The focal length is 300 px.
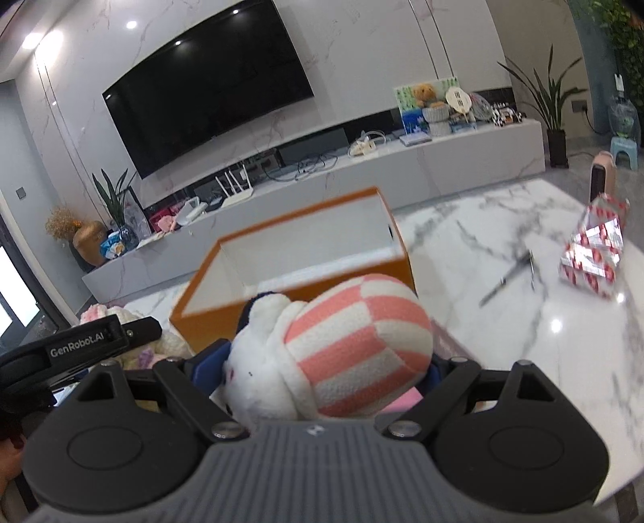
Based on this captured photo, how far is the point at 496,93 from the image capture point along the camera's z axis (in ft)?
4.39

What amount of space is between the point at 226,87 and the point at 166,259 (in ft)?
3.77

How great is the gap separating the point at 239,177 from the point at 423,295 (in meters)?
1.57

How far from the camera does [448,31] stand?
1.17m

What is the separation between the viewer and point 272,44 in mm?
1233

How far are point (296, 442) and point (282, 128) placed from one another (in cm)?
177.7

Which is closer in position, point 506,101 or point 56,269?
point 506,101

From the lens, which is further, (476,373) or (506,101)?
(506,101)

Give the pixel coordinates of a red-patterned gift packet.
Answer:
(592,253)

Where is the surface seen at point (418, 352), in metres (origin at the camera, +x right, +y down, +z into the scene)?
(0.034, 0.027, 0.094)

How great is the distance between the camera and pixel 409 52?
128.6 centimetres

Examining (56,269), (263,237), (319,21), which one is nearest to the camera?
(263,237)

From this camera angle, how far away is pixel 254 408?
0.09m

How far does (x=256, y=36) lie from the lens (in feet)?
3.94

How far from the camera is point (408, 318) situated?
96 mm

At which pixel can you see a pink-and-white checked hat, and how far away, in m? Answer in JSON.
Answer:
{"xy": [334, 354], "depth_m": 0.094}

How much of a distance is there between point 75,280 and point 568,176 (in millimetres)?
3719

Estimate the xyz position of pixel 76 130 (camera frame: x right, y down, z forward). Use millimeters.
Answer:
(-1825, -1070, 1548)

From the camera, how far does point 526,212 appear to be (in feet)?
1.48
